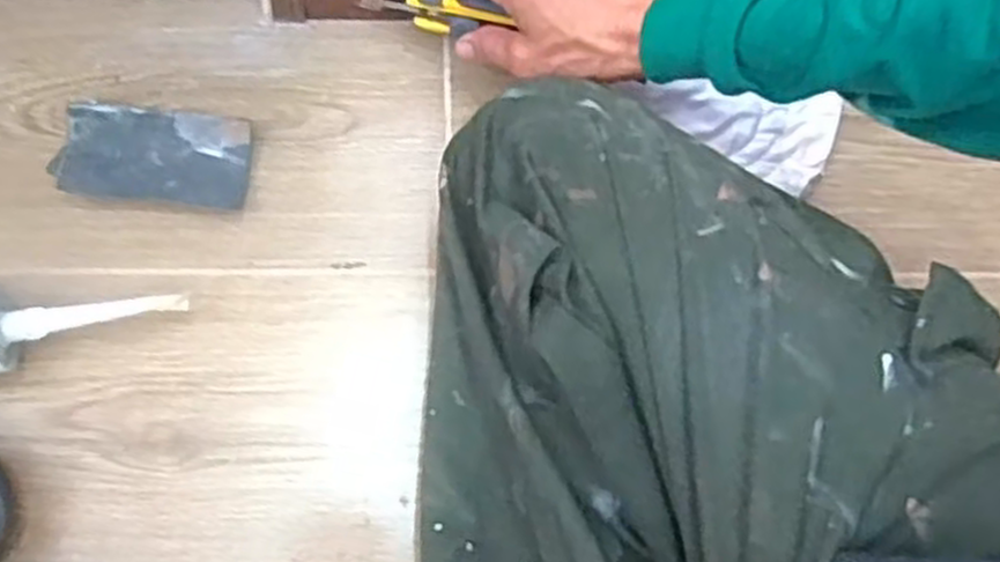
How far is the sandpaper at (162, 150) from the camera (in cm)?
56.7
